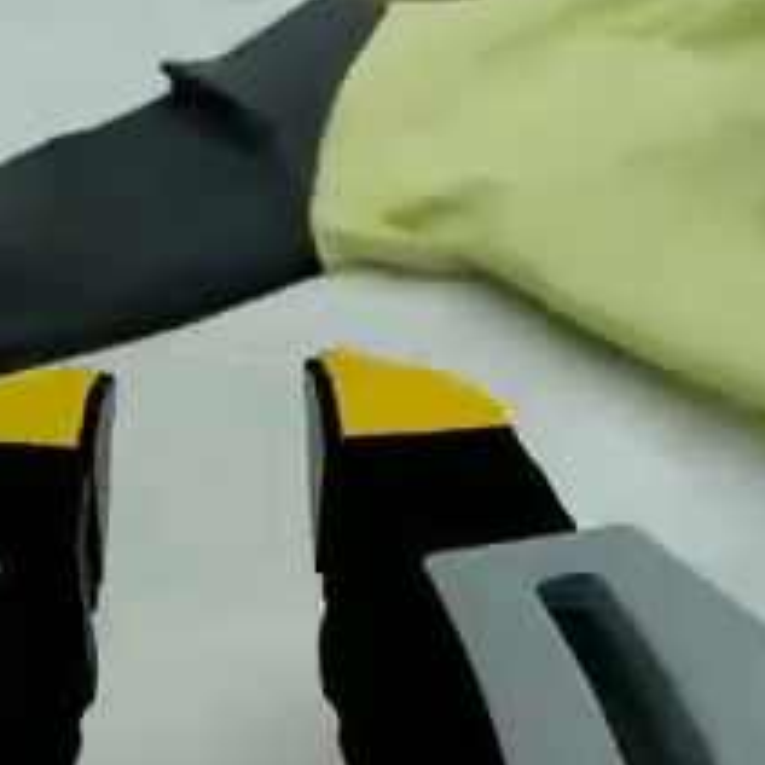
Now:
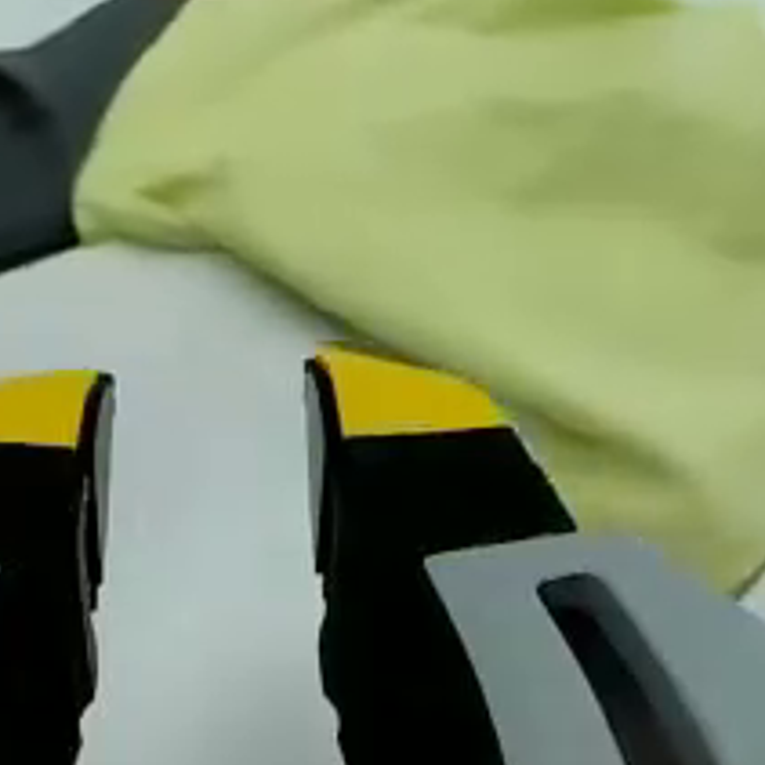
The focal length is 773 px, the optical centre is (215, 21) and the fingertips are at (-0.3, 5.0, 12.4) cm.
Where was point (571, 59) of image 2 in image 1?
out of view
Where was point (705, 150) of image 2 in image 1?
out of view
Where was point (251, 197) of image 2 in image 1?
[502, 221]
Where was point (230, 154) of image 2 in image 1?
[471, 174]
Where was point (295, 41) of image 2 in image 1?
[504, 54]
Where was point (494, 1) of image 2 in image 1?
[698, 15]
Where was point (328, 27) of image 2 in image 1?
[535, 39]
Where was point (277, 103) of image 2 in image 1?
[512, 120]
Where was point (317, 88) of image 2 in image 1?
[549, 105]
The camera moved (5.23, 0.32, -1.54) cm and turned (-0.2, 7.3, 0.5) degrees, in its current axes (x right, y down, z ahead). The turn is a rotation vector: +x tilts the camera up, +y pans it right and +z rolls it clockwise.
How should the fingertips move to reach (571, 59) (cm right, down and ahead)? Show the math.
Match in image 1: out of view, so can't triangulate
Depth ≈ 27.5 cm
Right of the camera ≈ 13.7 cm
Down from the camera ≈ 1.5 cm
From the fingertips = (right, down, depth) - fingertips = (13.7, 1.5, 27.5) - (-0.3, 5.0, 12.4) = (14.0, -3.5, 15.1) cm
Between the fingers? no
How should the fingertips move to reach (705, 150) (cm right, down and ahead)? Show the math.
Match in image 1: out of view, so can't triangulate
Depth ≈ 21.1 cm
Right of the camera ≈ 15.9 cm
Down from the camera ≈ 4.2 cm
From the fingertips = (right, down, depth) - fingertips = (15.9, 4.2, 21.1) - (-0.3, 5.0, 12.4) = (16.2, -0.8, 8.7) cm
Between the fingers? no
